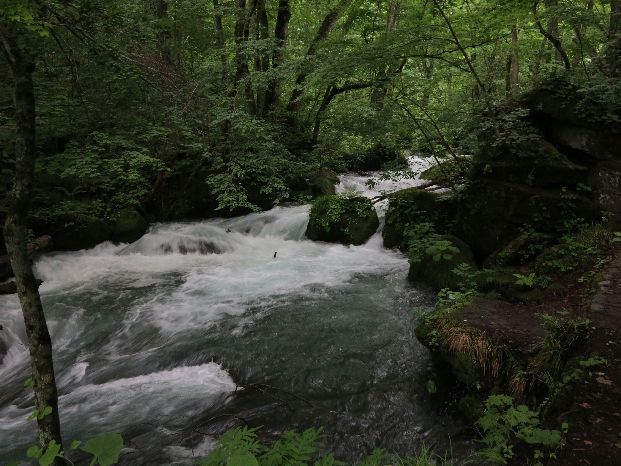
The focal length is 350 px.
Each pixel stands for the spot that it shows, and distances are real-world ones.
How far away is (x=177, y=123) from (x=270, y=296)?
510 cm

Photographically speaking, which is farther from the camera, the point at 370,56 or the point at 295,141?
the point at 295,141

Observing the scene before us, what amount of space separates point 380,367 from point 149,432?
287 centimetres

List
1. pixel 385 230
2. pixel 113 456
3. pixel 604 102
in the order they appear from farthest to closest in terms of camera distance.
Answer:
pixel 385 230, pixel 604 102, pixel 113 456

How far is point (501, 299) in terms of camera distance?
5.70 metres

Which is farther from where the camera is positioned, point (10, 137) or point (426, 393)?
point (10, 137)

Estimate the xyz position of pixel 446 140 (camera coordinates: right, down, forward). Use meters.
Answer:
(4.02, -2.74, 10.31)

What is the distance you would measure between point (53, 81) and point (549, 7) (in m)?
10.5

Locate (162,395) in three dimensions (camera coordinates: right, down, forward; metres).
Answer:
(-1.83, 2.00, 4.32)

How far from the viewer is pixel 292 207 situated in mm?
13109

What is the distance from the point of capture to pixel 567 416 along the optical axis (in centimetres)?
257

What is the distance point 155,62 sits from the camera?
19.0 feet

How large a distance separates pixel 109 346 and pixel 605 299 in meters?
6.71

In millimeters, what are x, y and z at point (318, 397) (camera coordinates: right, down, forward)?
(91, 1985, 4223)

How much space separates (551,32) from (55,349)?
11.0 m

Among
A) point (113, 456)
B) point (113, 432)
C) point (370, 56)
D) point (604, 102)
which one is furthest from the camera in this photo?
point (370, 56)

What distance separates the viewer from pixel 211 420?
3.69 metres

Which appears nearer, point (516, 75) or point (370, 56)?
point (370, 56)

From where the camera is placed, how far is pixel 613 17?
22.0 ft

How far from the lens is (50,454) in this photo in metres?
1.66

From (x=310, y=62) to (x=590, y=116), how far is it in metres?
6.43

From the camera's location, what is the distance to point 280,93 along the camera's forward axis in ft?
46.0

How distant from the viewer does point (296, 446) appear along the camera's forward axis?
2.39 m
